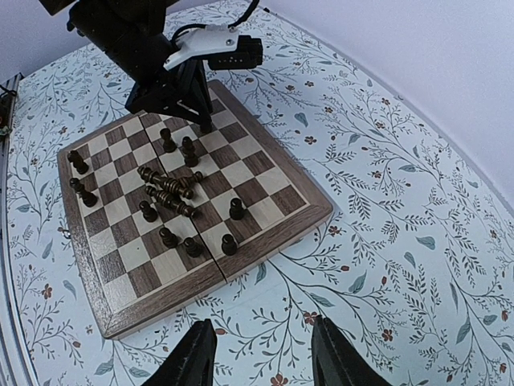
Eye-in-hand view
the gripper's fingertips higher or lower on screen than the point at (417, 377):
higher
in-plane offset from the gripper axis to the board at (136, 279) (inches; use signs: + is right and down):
[-4.9, 4.0]
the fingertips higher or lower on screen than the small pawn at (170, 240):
lower
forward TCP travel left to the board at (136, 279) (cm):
12.7
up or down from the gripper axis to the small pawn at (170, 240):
down
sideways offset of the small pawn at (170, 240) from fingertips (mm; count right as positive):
-89
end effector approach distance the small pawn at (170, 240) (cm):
15.4
